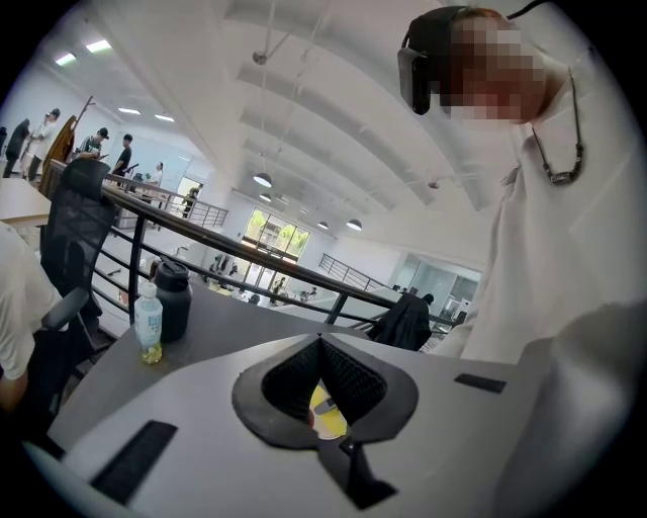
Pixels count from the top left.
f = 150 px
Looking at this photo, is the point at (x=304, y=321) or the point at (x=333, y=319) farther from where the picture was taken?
point at (x=333, y=319)
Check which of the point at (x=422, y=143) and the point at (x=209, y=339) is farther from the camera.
point at (x=422, y=143)
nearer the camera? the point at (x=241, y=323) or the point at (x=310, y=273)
point at (x=241, y=323)
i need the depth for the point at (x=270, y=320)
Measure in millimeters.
711
